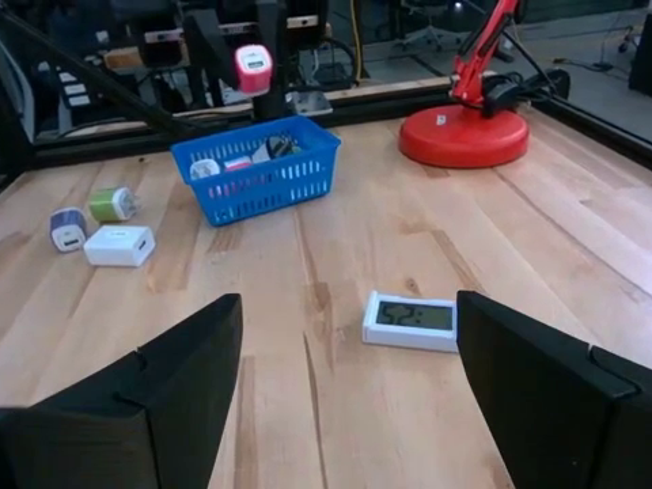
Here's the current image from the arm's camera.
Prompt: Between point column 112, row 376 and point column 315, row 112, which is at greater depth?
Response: point column 315, row 112

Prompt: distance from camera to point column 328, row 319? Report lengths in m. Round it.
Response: 0.31

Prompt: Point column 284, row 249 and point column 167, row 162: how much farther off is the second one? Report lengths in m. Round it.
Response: 0.20

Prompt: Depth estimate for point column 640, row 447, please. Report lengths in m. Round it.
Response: 0.06

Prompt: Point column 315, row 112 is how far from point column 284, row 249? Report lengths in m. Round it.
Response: 0.31

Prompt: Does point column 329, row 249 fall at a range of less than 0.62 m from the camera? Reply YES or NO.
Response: YES

